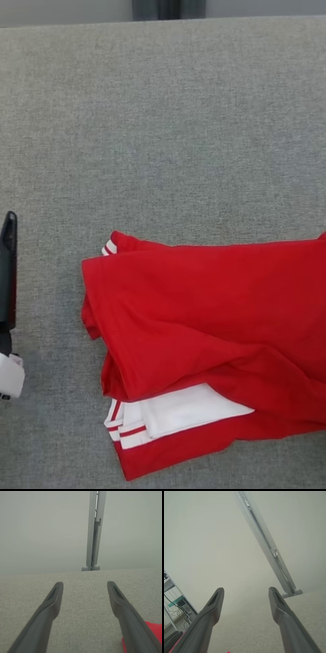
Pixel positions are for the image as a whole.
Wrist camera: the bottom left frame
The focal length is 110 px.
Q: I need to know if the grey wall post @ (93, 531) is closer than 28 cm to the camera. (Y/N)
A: N
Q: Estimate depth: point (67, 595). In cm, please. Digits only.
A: 27.2
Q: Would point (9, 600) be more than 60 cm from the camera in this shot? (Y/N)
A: N
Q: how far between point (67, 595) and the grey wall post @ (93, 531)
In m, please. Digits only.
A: 0.429
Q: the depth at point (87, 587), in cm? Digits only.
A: 29.7
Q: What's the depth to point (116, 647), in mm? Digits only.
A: 168
